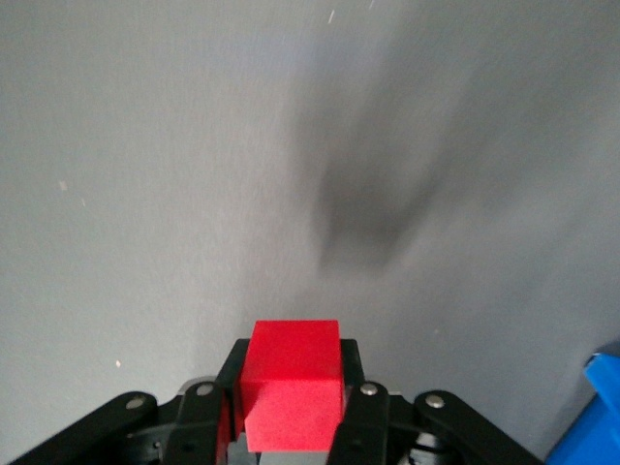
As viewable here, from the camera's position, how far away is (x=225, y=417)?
0.113 metres

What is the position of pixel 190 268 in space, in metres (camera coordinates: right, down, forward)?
(-0.070, 0.020, 0.215)

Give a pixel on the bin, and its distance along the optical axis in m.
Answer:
[593, 413], 0.243 m

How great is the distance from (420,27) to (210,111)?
10.0 centimetres

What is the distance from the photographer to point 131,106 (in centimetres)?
17.7

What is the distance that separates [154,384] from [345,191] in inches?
7.53

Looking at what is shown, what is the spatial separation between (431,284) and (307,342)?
98 millimetres

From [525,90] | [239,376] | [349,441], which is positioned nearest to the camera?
[349,441]

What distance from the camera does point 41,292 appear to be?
22.9 centimetres

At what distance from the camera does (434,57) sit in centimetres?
16.0

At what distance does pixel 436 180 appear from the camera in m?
0.184

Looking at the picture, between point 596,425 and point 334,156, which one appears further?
point 596,425

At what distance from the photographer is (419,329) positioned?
22.4cm

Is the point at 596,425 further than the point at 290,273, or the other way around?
the point at 596,425

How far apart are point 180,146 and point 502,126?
0.153m

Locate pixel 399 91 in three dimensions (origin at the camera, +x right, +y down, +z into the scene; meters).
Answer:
(0.039, -0.064, 0.167)

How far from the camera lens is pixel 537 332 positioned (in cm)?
22.0

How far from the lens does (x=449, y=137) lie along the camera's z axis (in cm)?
17.4
